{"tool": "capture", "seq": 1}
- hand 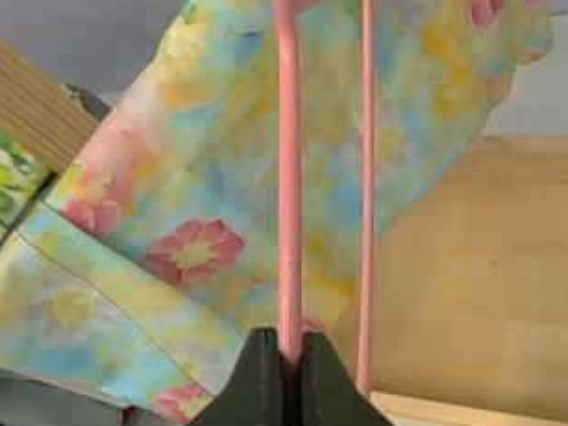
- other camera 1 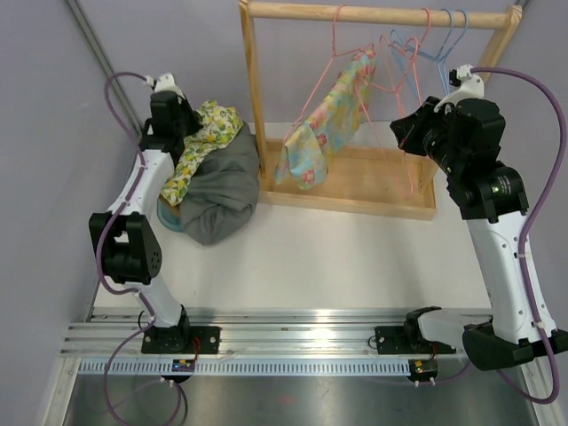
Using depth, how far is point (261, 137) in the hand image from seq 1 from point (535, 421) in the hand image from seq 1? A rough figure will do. 29 centimeters
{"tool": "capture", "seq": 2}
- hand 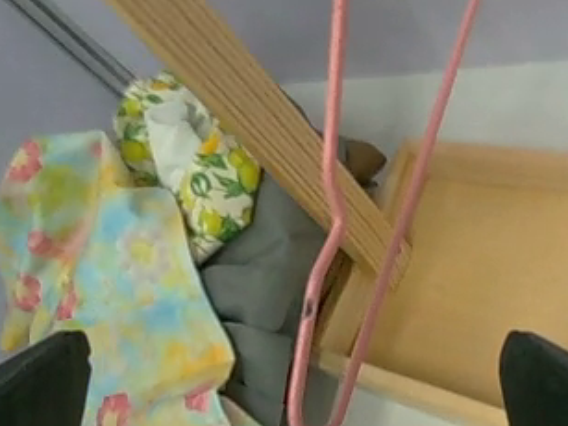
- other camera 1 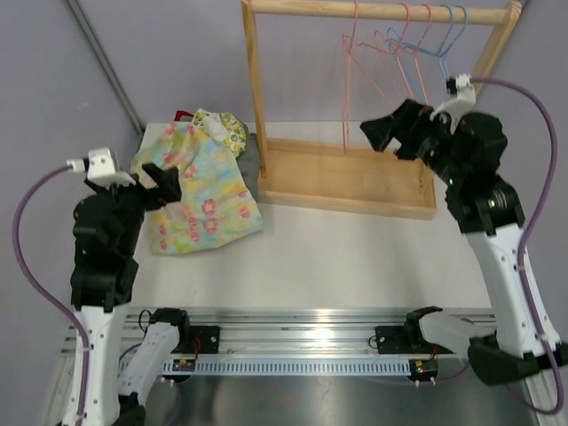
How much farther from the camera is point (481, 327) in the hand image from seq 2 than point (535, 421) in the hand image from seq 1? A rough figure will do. 13 centimeters
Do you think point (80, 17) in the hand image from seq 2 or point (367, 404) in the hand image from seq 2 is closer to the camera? point (367, 404) in the hand image from seq 2
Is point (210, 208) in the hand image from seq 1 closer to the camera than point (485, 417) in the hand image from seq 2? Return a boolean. true
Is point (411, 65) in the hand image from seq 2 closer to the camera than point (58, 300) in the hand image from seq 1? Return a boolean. false
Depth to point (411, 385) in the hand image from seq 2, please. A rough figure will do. 57 centimeters
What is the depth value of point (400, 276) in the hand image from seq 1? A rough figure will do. 62 centimeters
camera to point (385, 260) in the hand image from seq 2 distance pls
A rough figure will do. 66 centimeters
